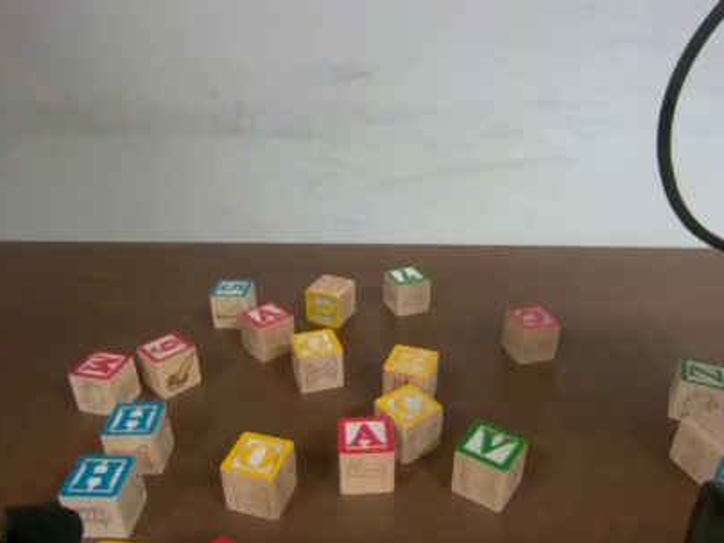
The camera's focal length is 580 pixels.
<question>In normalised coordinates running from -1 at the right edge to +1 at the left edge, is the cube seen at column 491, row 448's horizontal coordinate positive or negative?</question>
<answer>negative</answer>
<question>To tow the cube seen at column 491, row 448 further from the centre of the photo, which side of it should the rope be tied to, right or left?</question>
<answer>right</answer>
